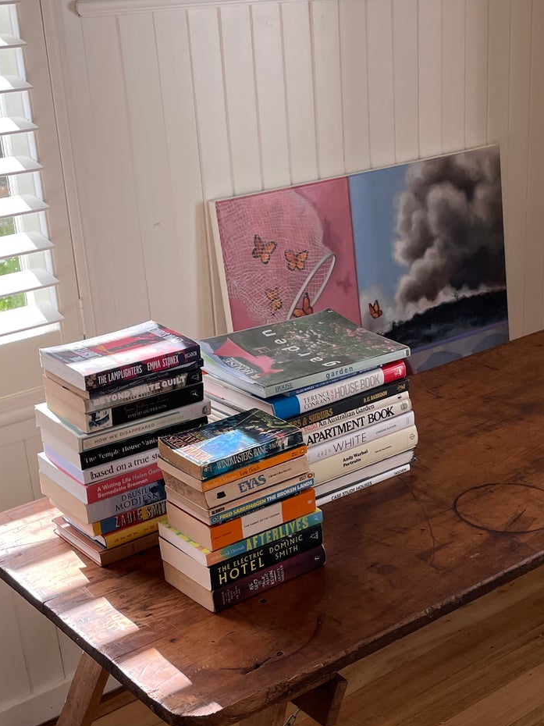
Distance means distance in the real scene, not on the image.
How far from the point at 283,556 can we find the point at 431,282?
1359mm

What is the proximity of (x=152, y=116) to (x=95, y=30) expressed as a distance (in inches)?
7.9

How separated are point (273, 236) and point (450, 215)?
21.7 inches

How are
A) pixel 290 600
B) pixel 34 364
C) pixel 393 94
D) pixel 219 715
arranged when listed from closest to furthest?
pixel 219 715 → pixel 290 600 → pixel 34 364 → pixel 393 94

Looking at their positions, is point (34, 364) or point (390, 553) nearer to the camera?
point (390, 553)

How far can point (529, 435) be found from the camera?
2016 mm

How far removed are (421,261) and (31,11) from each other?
114 cm

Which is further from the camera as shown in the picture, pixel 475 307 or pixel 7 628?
pixel 475 307

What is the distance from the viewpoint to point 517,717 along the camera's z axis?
2331 mm

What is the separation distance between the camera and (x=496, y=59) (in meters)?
2.79

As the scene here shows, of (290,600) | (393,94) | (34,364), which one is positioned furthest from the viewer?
(393,94)

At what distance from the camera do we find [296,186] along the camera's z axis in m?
2.50

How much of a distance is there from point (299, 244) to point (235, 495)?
1134 millimetres

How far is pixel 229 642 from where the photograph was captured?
1.45 meters

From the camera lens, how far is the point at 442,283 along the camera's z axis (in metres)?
2.80

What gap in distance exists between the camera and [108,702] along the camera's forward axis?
249 cm

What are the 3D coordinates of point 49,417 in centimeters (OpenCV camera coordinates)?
(-33, 8, 167)

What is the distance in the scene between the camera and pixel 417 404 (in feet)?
7.22

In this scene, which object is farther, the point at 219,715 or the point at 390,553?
the point at 390,553

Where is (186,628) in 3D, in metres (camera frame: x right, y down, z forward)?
(-0.11, 0.36, 1.48)

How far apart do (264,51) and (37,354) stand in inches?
31.8

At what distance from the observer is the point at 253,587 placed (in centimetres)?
155

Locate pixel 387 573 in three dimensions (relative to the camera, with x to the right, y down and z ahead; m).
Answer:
(0.17, 0.31, 1.58)
